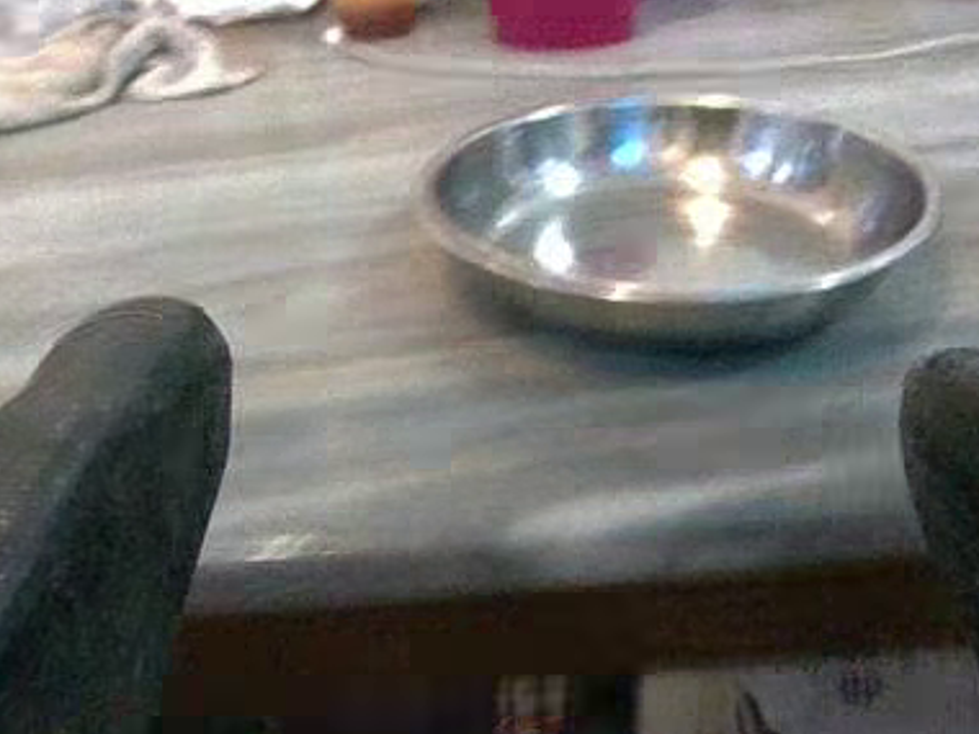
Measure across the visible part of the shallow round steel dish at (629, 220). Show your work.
True span: about 14.5 cm
Endpoints: (421, 220), (939, 220)
Span in pixels = 939 - 421 = 518 px
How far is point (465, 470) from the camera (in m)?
0.248
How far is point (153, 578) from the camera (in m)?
0.081
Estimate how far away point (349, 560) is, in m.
0.232
